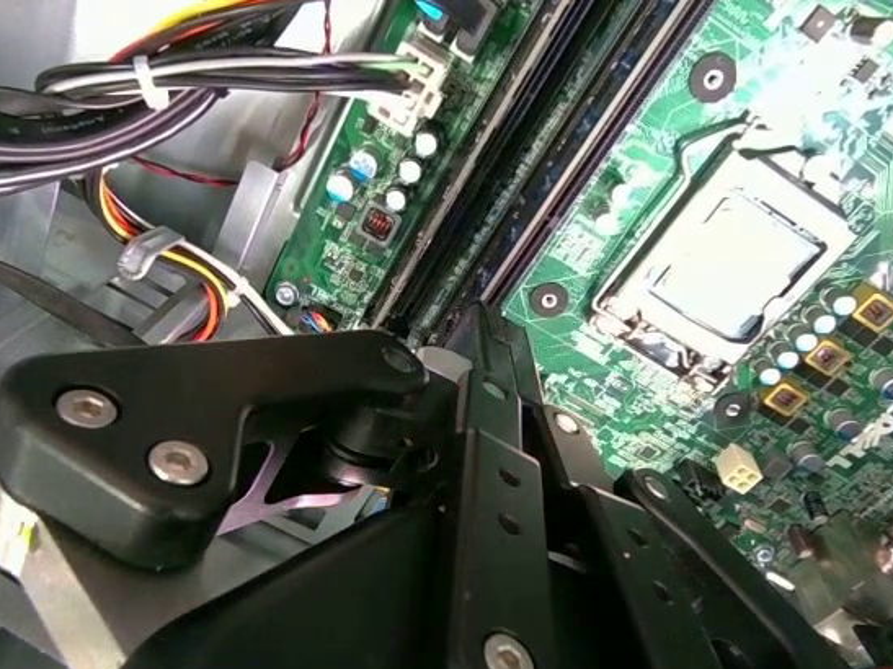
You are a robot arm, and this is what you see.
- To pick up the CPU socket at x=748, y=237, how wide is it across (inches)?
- Roughly 2.6 inches.
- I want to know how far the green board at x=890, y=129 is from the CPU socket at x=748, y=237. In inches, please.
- Roughly 1.7 inches.
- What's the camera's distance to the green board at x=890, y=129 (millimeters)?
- Roughly 170 millimeters.
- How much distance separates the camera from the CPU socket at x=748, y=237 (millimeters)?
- Roughly 185 millimeters.
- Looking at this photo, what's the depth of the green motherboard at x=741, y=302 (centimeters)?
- Roughly 19.4 centimeters.
